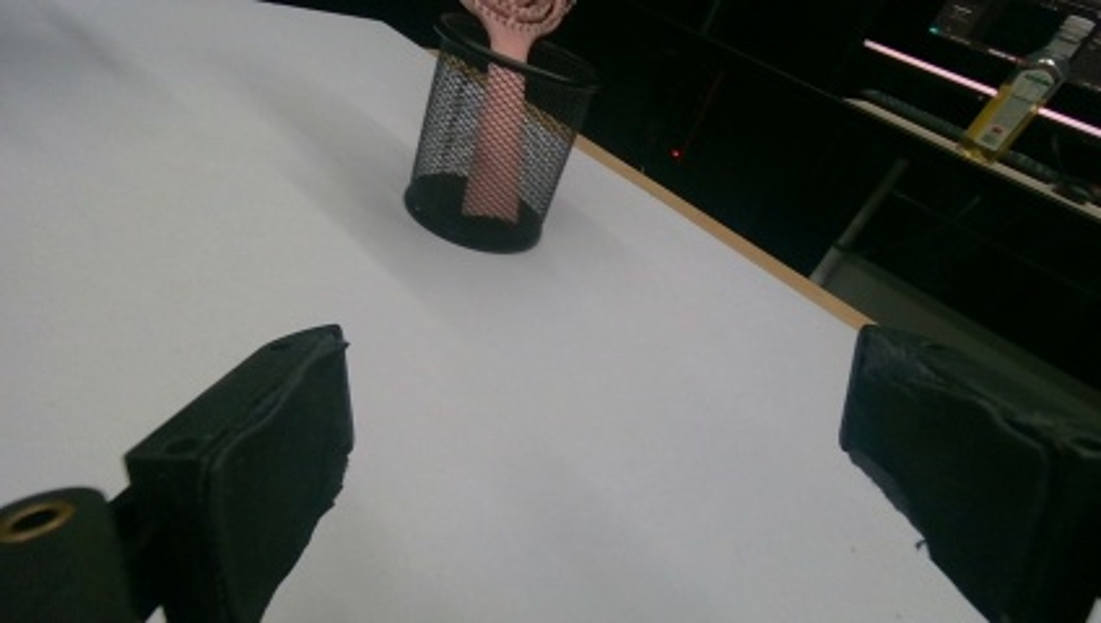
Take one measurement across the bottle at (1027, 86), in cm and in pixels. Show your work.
Physical size ~ 7.1 cm
Edges: (1013, 74), (1045, 101)
Size in the image = sqrt((1045 - 1013)**2 + (101 - 74)**2) = 42 px
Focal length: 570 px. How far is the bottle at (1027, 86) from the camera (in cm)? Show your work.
Depth = focal length * physical size / size in the image = 570 * 7.1 / 42 = 96.4 cm
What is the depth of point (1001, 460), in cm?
6.5
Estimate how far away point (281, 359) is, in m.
0.078
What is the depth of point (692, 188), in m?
2.071
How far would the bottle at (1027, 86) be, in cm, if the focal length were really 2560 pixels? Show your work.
Depth = focal length * physical size / size in the image = 2560 * 7.1 / 42 = 432.8 cm
